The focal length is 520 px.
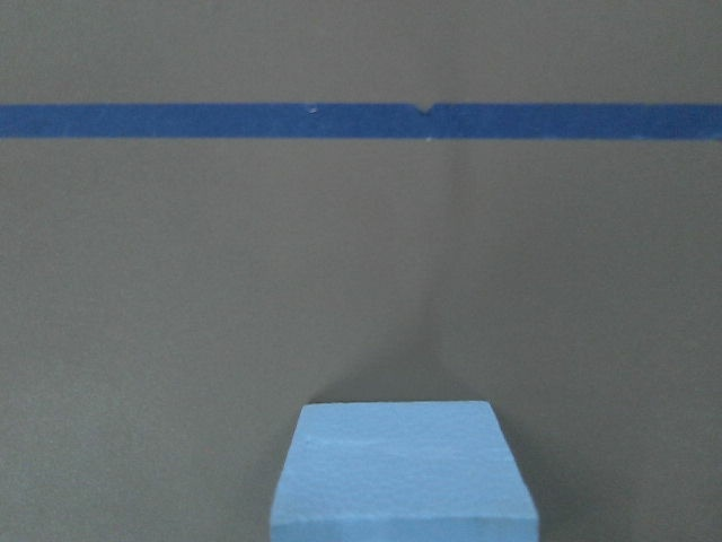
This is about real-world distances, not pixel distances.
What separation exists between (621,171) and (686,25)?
0.139 feet

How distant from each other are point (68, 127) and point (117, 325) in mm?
65

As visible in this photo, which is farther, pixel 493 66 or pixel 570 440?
pixel 570 440

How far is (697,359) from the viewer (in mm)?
165

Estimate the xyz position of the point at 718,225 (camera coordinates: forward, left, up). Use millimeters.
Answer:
(156, -107, 14)

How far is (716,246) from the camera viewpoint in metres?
0.157

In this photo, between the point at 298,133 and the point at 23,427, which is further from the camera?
the point at 23,427

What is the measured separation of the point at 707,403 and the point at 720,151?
0.260ft

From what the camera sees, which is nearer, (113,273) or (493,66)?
(493,66)

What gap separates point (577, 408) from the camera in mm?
170

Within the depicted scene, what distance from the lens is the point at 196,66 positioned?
15.6 cm

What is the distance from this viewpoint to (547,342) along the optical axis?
0.545 feet

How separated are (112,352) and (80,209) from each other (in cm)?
4.8

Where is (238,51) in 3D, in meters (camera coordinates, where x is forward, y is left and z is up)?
(0.154, 0.036, 0.065)

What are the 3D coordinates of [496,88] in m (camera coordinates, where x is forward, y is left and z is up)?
(0.152, -0.039, 0.053)

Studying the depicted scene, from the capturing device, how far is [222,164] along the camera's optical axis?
161 millimetres

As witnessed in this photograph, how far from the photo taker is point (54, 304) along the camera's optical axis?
174 millimetres

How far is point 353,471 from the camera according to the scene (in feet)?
0.427

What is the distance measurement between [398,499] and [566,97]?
0.388 feet

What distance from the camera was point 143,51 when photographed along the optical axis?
15.6cm

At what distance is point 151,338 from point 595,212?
146 millimetres
